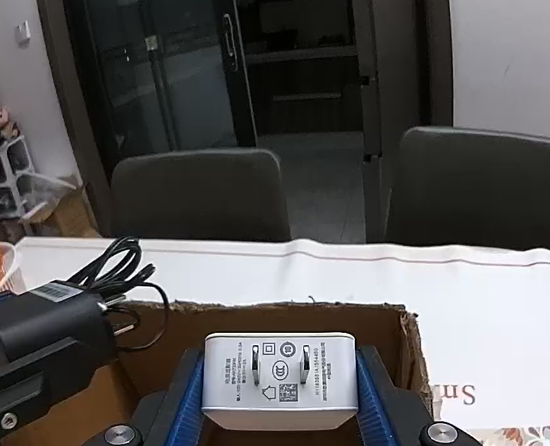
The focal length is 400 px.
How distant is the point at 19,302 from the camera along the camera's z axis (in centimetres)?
12.6

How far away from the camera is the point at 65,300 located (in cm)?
12.6

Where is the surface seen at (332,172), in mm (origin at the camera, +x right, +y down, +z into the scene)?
(382, -336, 2632)

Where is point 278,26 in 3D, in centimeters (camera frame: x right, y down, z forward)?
(3.0, -165.0, 308.5)

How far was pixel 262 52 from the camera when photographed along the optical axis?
3.201 m

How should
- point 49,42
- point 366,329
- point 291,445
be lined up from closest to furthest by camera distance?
point 366,329 → point 291,445 → point 49,42

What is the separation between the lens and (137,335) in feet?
0.889

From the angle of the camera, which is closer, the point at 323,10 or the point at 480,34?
the point at 480,34

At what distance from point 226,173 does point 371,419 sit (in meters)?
0.619

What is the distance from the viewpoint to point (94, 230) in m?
1.831

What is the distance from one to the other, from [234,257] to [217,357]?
494 millimetres

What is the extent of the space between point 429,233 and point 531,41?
860mm

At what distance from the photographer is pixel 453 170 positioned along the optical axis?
66.7cm

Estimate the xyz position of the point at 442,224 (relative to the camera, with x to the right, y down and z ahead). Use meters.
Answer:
(0.304, -0.001, 0.684)

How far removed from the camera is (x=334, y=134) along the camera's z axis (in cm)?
333.9

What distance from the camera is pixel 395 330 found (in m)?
0.229

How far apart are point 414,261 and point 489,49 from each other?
3.098ft

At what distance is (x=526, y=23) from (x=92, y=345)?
54.49 inches

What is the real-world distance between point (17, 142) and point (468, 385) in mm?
2025

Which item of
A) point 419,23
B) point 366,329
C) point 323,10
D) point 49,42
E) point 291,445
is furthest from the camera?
point 323,10

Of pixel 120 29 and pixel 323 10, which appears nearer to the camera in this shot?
pixel 120 29

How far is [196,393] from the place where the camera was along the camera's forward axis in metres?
0.097

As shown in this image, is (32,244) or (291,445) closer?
(291,445)
